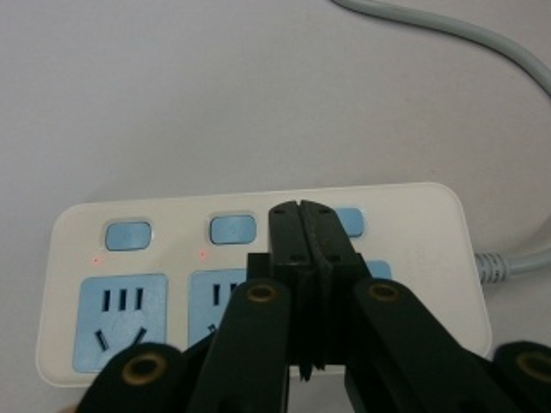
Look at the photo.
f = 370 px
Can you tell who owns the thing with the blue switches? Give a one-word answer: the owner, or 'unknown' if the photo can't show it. Unknown
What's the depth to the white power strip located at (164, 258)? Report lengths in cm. 14.4 centimeters.
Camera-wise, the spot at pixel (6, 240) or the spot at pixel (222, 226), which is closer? The spot at pixel (222, 226).
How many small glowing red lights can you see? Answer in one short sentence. I can see two small glowing red lights.
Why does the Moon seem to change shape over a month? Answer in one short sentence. As the Moon orbits Earth, we see different amounts of its sunlit half.
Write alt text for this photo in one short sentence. A black robot gripper reaches over a white power strip with blue sockets and switches on a pale surface.
